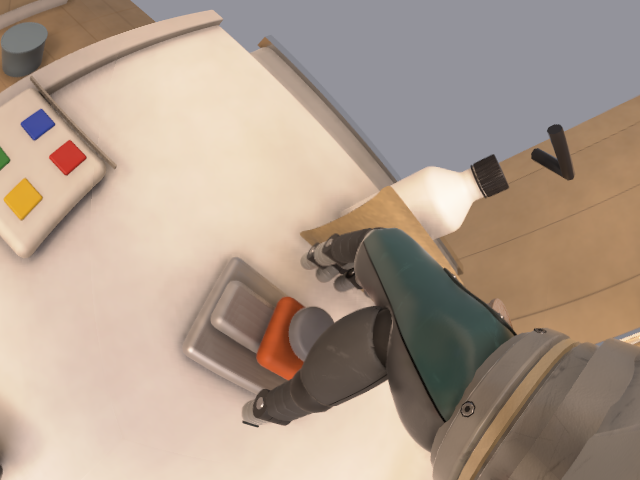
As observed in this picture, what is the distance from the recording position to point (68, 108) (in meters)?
0.175

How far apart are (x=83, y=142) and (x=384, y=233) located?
0.231 metres

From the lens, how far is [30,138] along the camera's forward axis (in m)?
0.132

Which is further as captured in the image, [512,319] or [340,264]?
[512,319]

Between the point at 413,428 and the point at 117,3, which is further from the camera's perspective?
the point at 117,3

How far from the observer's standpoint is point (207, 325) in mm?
206

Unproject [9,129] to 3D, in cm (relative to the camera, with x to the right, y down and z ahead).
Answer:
(-23.3, -8.3, 11.8)

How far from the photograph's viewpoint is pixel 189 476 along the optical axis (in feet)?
0.511

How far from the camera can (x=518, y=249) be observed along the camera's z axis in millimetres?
807

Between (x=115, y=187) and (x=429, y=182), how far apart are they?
1.003 feet

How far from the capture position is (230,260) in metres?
0.248

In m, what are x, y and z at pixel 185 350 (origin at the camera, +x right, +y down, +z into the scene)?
(-0.099, 0.082, 0.190)

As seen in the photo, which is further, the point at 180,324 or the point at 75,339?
the point at 180,324

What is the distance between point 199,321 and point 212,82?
0.288 m

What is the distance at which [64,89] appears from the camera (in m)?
0.173

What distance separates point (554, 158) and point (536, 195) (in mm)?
864

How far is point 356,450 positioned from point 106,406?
0.876 ft

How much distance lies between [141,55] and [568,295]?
100.9cm

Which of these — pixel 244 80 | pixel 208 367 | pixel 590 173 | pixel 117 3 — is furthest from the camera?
pixel 117 3

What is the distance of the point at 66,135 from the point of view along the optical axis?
0.156 meters

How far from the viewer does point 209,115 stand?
0.975 ft

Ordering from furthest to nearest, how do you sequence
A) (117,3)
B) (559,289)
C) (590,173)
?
(117,3) → (590,173) → (559,289)

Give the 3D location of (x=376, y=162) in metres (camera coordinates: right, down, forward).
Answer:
(0.123, -0.169, 0.615)
